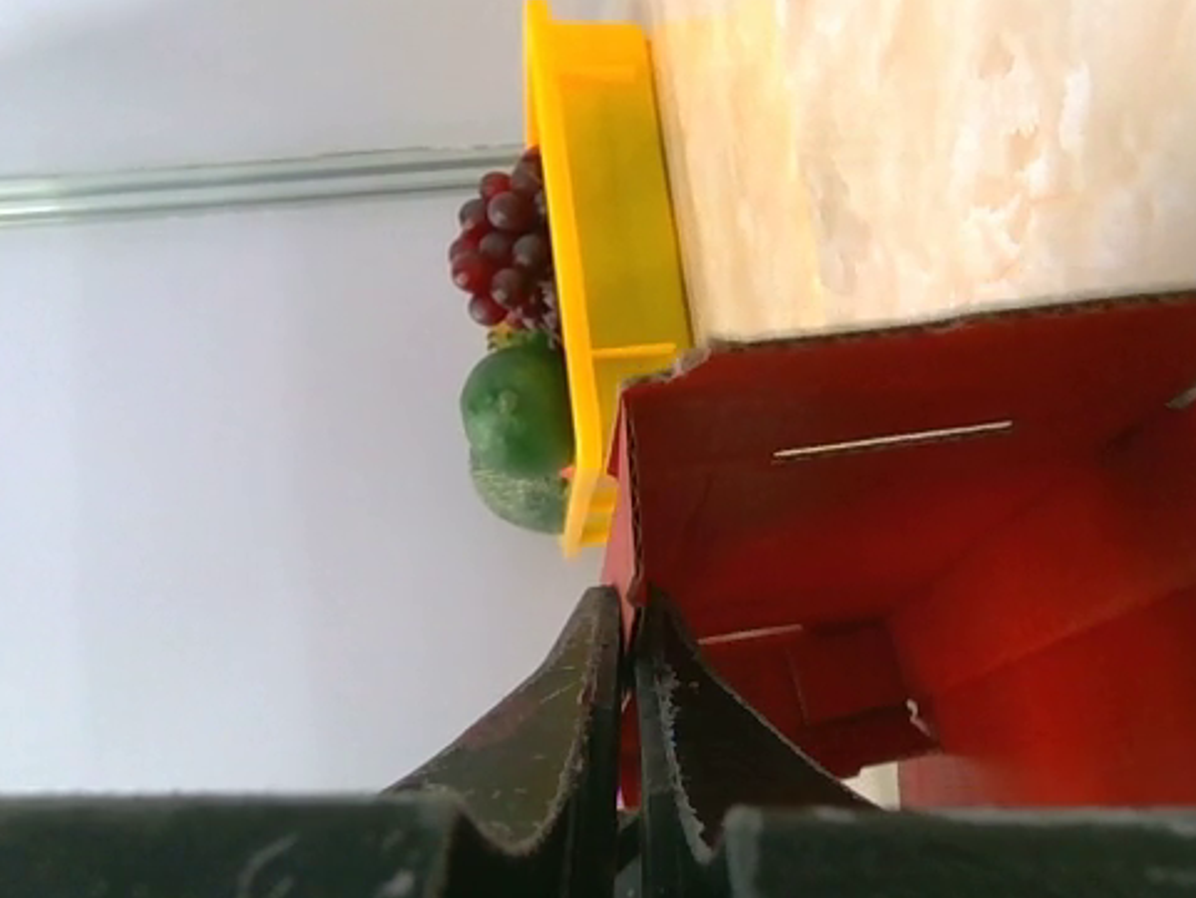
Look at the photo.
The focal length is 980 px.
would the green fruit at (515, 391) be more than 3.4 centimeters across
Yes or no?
yes
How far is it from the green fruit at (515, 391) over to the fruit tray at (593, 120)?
about 14.6 centimeters
